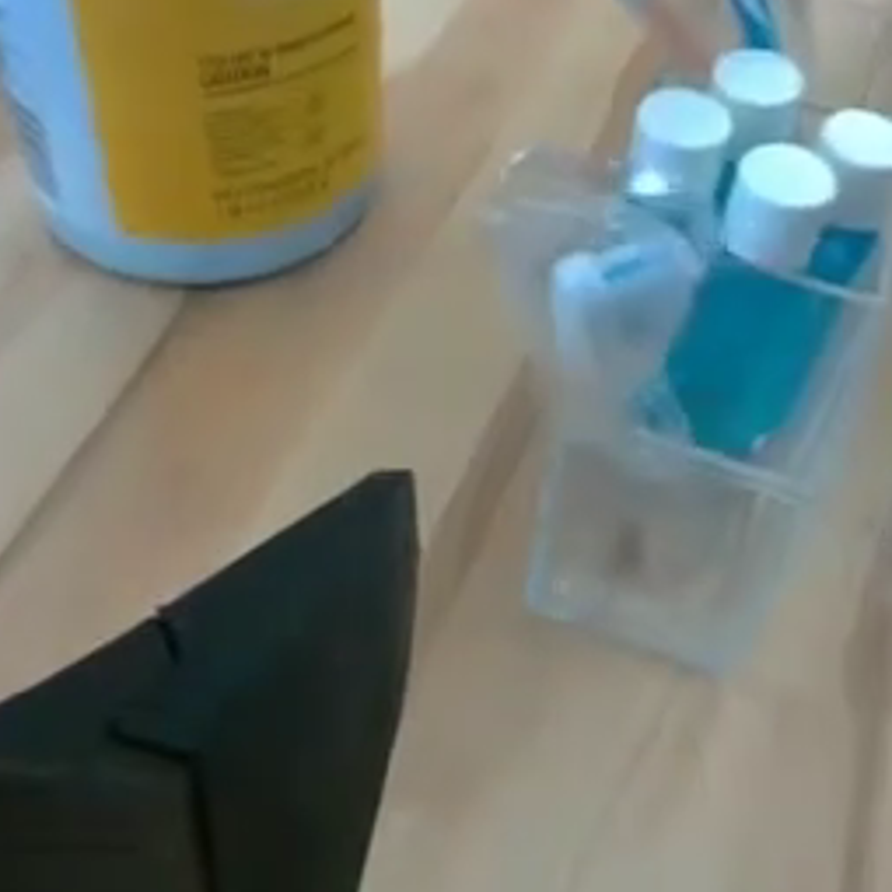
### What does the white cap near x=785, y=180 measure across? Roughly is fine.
Looks like 2 centimetres.

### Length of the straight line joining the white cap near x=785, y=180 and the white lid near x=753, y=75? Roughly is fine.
I'd say 4 centimetres.

